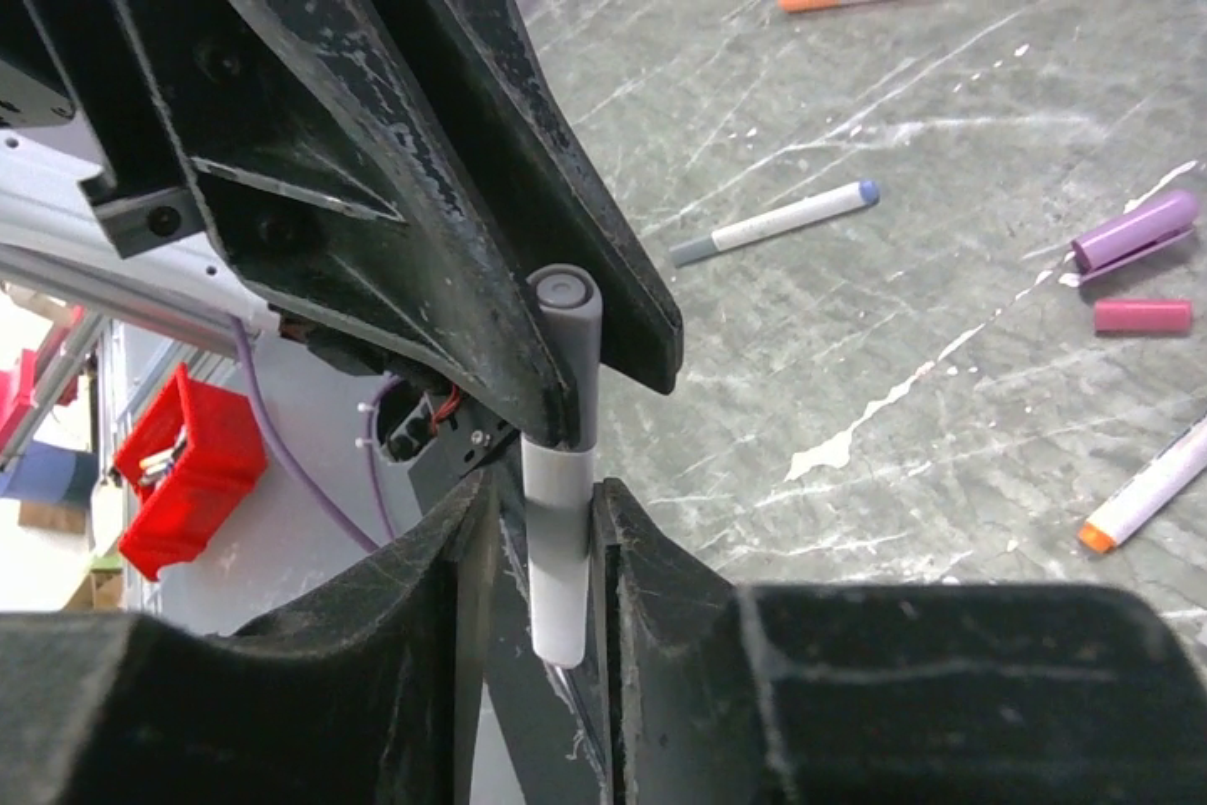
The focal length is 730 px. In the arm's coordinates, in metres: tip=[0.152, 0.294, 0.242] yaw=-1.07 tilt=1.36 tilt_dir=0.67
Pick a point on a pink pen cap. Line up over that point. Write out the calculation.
Pink pen cap: pixel (1159, 317)
Where the gripper would land: (890, 618)
Offset right in the picture ≈ 0.123 m
Offset up in the picture ≈ 0.102 m
Picture right, in the arm's axes = (cos(yaw), sin(yaw)) = (cos(-1.07), sin(-1.07)) = (0.480, -0.877)
Picture up, in the arm's axes = (-sin(yaw), cos(yaw)) = (0.877, 0.480)
Move = offset right × picture right + offset up × picture up = 0.123 × (0.480, -0.877) + 0.102 × (0.877, 0.480) = (0.148, -0.059) m
Goal = tip + move = (0.152, 0.294) + (0.148, -0.059) = (0.300, 0.235) m
Distance to move = √(0.148² + (-0.059)²) = 0.159 m
Already lined up (within 0.02 m)? 0.159 ≥ 0.02, so no
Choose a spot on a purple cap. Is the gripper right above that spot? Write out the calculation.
Purple cap: pixel (1144, 230)
Where the gripper would land: (890, 618)
Offset right in the picture ≈ 0.127 m
Offset up in the picture ≈ 0.134 m
Picture right, in the arm's axes = (cos(yaw), sin(yaw)) = (cos(-1.07), sin(-1.07)) = (0.480, -0.877)
Picture up, in the arm's axes = (-sin(yaw), cos(yaw)) = (0.877, 0.480)
Move = offset right × picture right + offset up × picture up = 0.127 × (0.480, -0.877) + 0.134 × (0.877, 0.480) = (0.178, -0.047) m
Goal = tip + move = (0.152, 0.294) + (0.178, -0.047) = (0.330, 0.247) m
Distance to move = √(0.178² + (-0.047)²) = 0.184 m
Lined up (within 0.02 m)? 0.184 ≥ 0.02, so no
